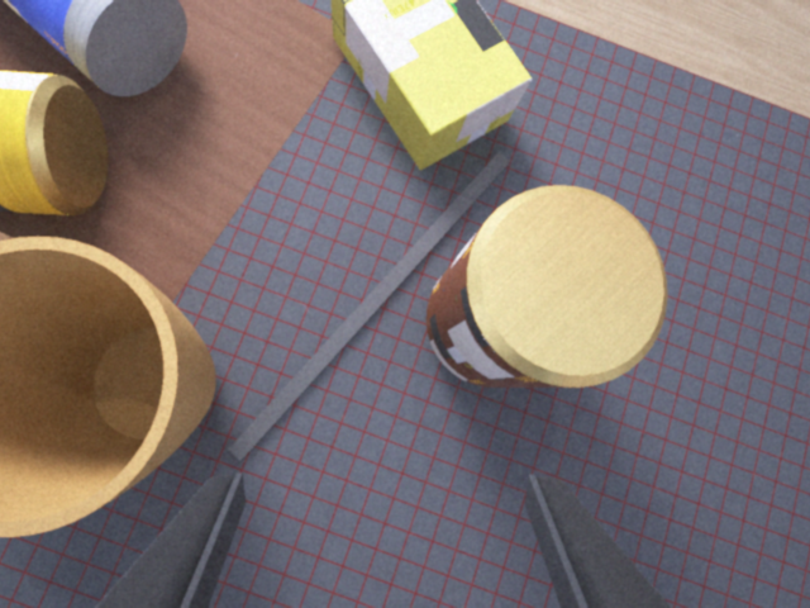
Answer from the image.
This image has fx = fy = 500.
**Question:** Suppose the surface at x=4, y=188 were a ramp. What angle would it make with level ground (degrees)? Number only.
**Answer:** 61

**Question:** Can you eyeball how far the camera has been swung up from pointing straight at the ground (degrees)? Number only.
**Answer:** 11

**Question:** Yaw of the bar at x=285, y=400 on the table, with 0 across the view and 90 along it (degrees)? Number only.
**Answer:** 49

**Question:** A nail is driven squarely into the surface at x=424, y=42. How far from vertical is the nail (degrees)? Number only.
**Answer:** 0

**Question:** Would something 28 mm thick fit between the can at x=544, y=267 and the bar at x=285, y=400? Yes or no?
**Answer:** no

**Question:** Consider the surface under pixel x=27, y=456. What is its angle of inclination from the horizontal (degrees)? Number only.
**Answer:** 82

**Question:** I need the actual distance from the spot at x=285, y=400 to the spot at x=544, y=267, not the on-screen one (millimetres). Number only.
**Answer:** 156

